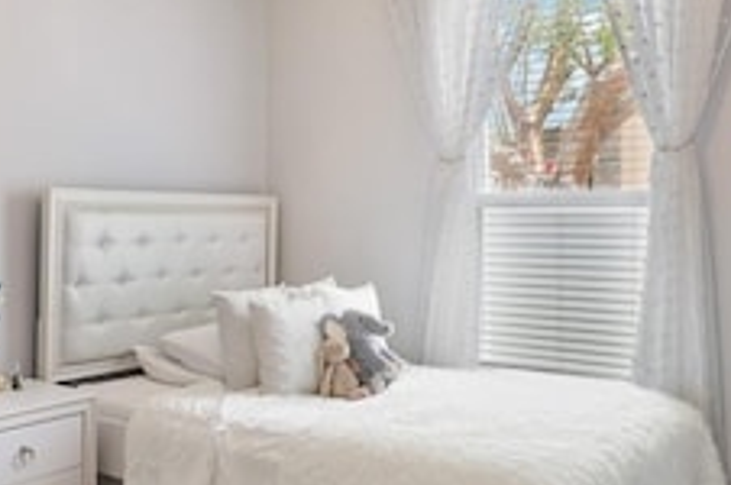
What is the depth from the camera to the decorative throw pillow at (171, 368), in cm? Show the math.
Edges: (139, 345), (207, 383)
True size across the line of sight ≈ 32.1 cm
Apparent size = √((207 - 139)² + (383 - 345)²) = 78 px
Focal length ≈ 860 px
Distance from the camera = focal length × true size / apparent size = 860 × 32.1 / 78 = 353.9 cm
